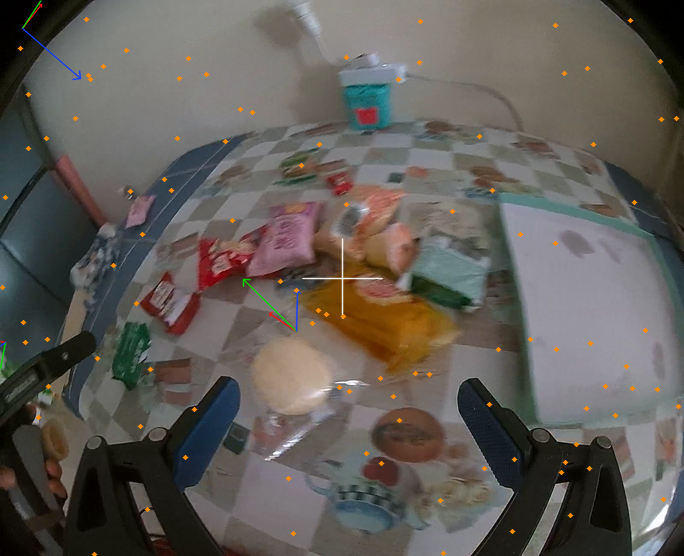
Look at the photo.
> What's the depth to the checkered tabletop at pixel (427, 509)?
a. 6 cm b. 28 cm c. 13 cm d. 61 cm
c
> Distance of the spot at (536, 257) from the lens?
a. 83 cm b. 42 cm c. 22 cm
c
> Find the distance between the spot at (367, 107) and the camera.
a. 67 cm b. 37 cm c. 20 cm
b
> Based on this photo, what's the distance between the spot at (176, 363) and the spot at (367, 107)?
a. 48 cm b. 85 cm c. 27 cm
a
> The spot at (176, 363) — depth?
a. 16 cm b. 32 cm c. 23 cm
c
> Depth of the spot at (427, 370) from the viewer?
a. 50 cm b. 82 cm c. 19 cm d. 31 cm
c
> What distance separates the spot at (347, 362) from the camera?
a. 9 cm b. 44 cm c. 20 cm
c
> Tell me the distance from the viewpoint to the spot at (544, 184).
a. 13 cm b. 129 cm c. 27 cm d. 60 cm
c
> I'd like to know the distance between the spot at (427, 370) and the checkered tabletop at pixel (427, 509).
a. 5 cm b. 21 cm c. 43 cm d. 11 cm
d
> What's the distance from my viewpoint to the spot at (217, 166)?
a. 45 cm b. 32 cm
a
